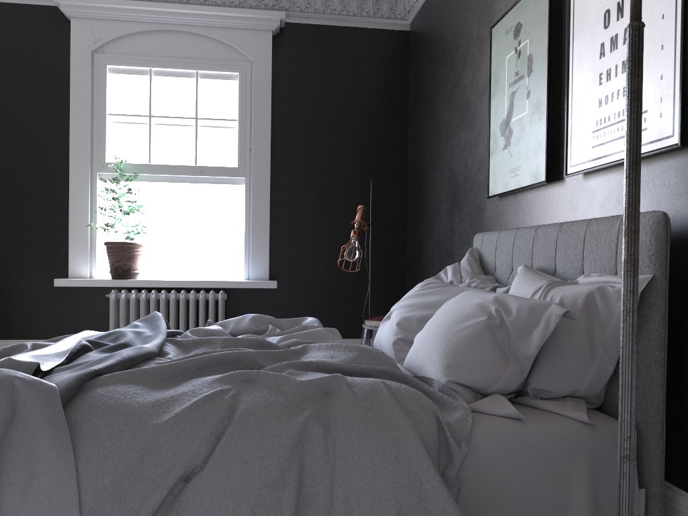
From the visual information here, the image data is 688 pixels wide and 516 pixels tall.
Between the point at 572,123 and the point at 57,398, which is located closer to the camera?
the point at 57,398

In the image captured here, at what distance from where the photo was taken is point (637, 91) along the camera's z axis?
4.22 ft

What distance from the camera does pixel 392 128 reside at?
6.05 metres

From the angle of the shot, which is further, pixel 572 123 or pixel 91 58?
pixel 91 58

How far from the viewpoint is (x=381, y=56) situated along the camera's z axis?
6019 millimetres

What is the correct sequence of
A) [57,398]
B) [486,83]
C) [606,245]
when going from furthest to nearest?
[486,83] > [606,245] > [57,398]

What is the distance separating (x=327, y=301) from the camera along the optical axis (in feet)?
19.6

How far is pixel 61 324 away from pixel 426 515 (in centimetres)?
489

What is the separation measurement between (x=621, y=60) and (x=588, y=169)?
0.46m

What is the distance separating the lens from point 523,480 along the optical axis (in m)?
1.95

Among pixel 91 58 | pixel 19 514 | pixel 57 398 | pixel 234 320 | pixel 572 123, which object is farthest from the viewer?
pixel 91 58

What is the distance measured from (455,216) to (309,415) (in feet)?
9.78

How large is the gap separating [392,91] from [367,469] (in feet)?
16.2

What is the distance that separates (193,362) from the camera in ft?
7.36

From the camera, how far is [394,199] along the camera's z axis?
239 inches

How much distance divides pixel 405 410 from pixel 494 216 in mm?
2159

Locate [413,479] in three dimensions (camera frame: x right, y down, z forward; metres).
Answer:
(0.20, 0.61, 1.74)

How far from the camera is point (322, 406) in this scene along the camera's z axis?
6.44ft

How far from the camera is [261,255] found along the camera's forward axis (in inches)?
226

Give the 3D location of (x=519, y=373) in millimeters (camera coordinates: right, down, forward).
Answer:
(638, 377, 2162)

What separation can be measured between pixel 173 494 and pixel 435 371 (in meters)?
1.02

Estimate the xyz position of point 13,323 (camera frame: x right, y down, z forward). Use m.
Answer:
(-3.10, 0.50, 5.58)

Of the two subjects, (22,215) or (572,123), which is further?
(22,215)
